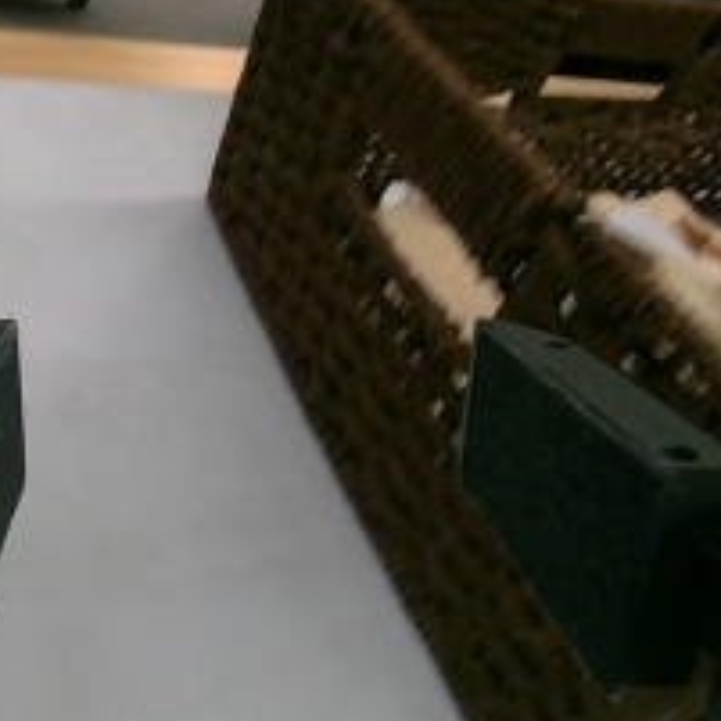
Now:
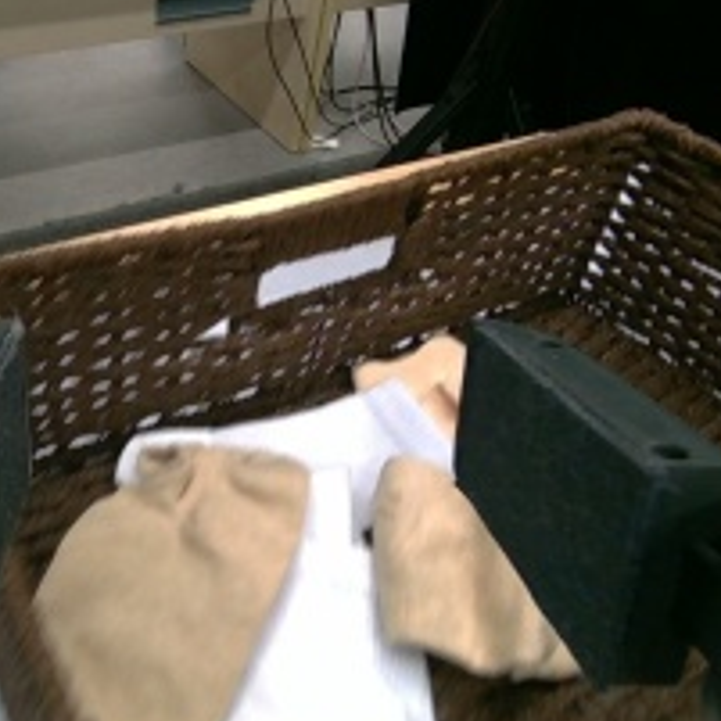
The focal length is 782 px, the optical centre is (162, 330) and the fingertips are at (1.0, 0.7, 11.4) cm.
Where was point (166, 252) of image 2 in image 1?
out of view
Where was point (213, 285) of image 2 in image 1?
[520, 46]
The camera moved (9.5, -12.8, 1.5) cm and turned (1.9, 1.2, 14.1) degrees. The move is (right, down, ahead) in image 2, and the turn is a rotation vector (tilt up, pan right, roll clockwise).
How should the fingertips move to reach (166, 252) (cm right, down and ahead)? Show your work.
In image 1: out of view, so can't triangulate
Depth ≈ 31.4 cm
Right of the camera = (x − centre x) × depth / focal length = (166 − 162) × 31.4 / 782 = 0.2 cm
Down from the camera = (y − centre y) × depth / focal length = (252 − 330) × 31.4 / 782 = -3.1 cm
Offset = (right, down, depth) − fingertips = (0.2, -3.1, 31.4) − (1.0, 0.7, 11.4) = (-0.8, -3.8, 20.0) cm
Between the fingers? no
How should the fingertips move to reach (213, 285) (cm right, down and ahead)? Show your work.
In image 1: (520, 46)
Lens distortion: small
Corrected for the turn = (520, 46) rotated by (-1.9, -1.2, -14.1) degrees = (421, 2)
Disparity in y = 2 − 285 = -283 px
Pixels from centre = 2 − 330 = -328 px
Depth = (focal length × move down − pixels from centre × move ahead) / disparity = (782 × (-12.8) − (-328) × 1.5) / (-283) = (-10009.6 − (-492)) / (-283) = -9517.6 / (-283) = 33.6 cm
Right of the camera = (x − centre x) × depth / focal length = (213 − 162) × 33.6 / 782 = 2.2 cm
Down from the camera = (y − centre y) × depth / focal length = (285 − 330) × 33.6 / 782 = -1.9 cm
Offset = (right, down, depth) − fingertips = (2.2, -1.9, 33.6) − (1.0, 0.7, 11.4) = (1.2, -2.6, 22.2) cm
Between the fingers? no
